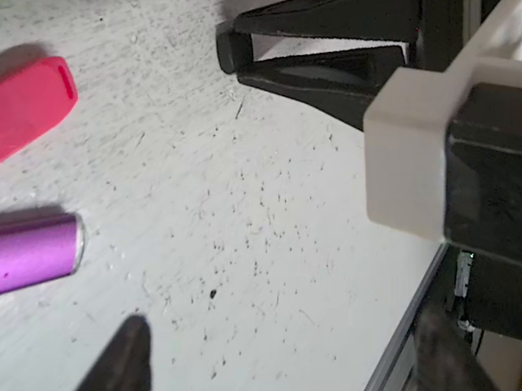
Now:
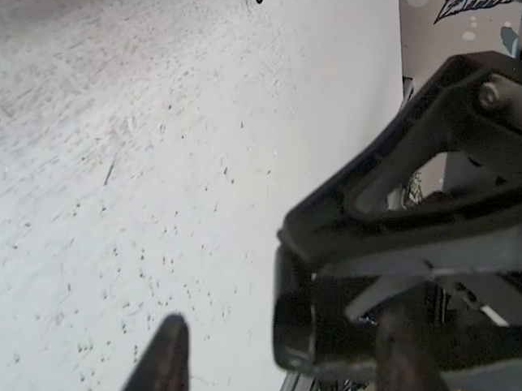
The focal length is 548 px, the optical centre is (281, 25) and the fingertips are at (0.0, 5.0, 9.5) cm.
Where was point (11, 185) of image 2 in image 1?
[172, 99]
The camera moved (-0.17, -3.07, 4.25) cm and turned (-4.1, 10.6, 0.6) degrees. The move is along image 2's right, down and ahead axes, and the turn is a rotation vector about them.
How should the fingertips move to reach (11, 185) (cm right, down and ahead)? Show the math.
Same point in image 1: (172, 99)
Lens distortion: small
With the camera's turn undone = (172, 99) rotated by (4.1, -10.6, -0.6) degrees = (63, 64)
Shift in y = 64 - 185 = -121 px
Pixels from centre = 64 - 25 = 39 px
Depth = (focal length · move down - pixels from centre · move ahead) / shift = (548 · (-3.07) - 39 · 4.25) / (-121) = (-1682.36 - 165.75) / (-121) = -1848.11 / (-121) = 15.3 cm
Right of the camera ≈ -7.5 cm
Down from the camera ≈ 4.2 cm
From the fingertips = (right, down, depth) - fingertips = (-7.5, 4.2, 15.3) - (0.0, 5.0, 9.5) = (-7.5, -0.8, 5.8) cm
Between the fingers? no
